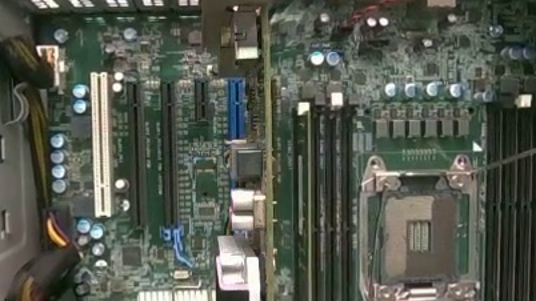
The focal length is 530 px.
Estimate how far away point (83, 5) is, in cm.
30.5
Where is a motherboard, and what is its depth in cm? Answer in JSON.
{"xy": [410, 104], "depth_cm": 32.8}
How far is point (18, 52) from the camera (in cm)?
25.2
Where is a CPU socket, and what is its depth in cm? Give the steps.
Position in the image: (419, 251)
Opposite edges: (359, 235), (476, 235)
Size in pixels = 476 − 359 = 117 px
True size ≈ 7.7 cm
Depth = focal length × true size / size in pixels = 530 × 7.7 / 117 = 34.9 cm
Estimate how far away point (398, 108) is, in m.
0.328
